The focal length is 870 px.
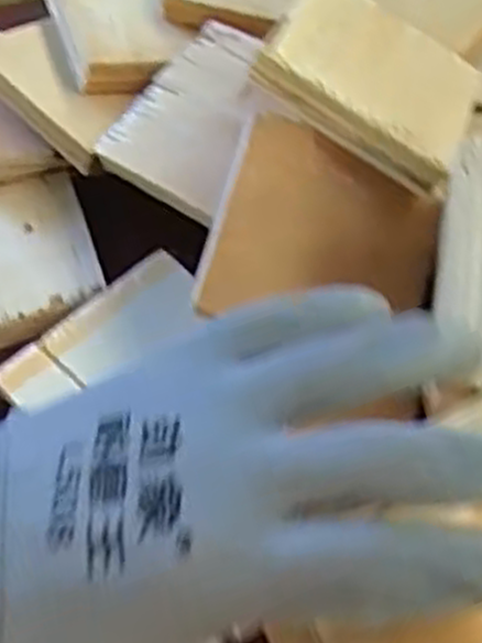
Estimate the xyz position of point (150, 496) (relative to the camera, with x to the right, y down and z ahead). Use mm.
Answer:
(-23, 44, 240)

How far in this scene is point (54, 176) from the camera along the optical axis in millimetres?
433

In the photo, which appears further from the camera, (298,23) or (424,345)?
(298,23)

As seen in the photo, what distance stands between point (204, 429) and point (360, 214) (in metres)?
0.140

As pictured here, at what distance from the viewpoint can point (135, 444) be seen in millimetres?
253

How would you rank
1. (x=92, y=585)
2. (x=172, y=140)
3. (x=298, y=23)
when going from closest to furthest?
1. (x=92, y=585)
2. (x=298, y=23)
3. (x=172, y=140)

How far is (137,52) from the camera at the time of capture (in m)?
0.424

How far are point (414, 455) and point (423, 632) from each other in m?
0.057

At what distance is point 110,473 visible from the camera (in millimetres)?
248

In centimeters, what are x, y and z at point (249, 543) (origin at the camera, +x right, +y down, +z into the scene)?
(0.3, 5.6, 23.5)

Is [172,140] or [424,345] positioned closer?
[424,345]

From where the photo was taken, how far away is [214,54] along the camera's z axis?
409 millimetres

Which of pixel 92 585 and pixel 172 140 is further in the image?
pixel 172 140

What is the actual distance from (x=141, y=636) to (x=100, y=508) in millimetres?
35

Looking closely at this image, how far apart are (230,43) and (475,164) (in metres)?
0.162

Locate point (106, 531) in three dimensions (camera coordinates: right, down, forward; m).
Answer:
(-0.033, 0.052, 0.238)

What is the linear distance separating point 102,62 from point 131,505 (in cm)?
24.9

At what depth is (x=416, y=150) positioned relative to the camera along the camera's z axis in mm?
336

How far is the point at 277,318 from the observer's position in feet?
0.914

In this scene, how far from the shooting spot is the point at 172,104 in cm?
40.3

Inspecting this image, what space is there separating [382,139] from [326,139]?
0.024 meters

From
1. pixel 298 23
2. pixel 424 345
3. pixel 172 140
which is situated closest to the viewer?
pixel 424 345

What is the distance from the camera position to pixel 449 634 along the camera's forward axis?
0.266 meters
